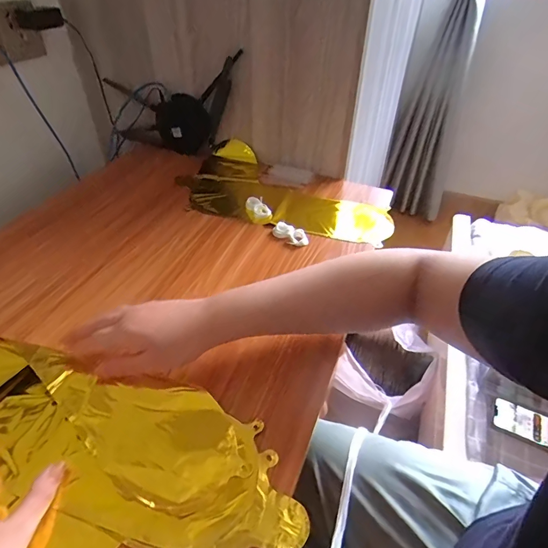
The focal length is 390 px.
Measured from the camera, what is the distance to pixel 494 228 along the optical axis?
1.232 metres

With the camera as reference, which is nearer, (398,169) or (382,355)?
(382,355)

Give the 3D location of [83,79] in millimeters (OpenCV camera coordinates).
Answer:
(-405, -412, 822)

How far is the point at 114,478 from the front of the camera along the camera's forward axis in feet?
1.091

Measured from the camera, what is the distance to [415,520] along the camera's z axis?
19.54 inches

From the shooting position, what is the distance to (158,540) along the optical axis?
304 millimetres

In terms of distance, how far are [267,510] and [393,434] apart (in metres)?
0.850

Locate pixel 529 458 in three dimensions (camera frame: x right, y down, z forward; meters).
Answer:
(0.460, 0.331, 0.698)

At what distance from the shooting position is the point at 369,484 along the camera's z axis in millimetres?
544

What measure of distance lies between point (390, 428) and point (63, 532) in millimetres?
927

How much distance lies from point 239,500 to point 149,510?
0.074 meters

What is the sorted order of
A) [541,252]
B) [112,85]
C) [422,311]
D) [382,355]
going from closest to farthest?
[422,311] → [112,85] → [382,355] → [541,252]

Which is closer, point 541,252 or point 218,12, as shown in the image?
point 218,12

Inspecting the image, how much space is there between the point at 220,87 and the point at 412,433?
0.974m

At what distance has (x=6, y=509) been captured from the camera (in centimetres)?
33.2

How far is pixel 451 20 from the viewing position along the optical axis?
4.864ft

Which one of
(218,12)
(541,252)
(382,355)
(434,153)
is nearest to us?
(218,12)

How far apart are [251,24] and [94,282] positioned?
0.494 m

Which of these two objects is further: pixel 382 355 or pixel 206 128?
pixel 382 355

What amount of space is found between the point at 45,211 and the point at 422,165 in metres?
1.796

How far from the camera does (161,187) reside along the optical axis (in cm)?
73.8

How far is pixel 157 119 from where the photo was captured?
803 mm

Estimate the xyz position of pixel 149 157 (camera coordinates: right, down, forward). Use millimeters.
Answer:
(-254, -239, 792)
